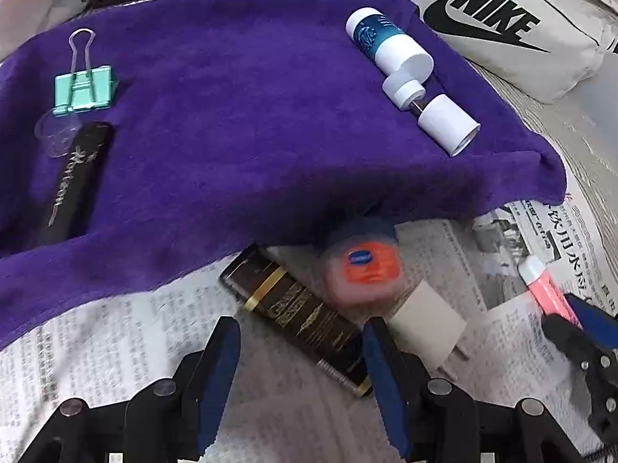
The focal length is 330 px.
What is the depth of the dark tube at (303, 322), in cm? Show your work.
True size ≈ 2.2 cm
Endpoints: (288, 342), (322, 299)
Size in the image = √((322 - 288)² + (342 - 299)²) = 55 px
Depth = focal length · true size / size in the image = 330 · 2.2 / 55 = 13.2 cm
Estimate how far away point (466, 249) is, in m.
0.167
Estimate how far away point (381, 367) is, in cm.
9.2
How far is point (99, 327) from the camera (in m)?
0.117
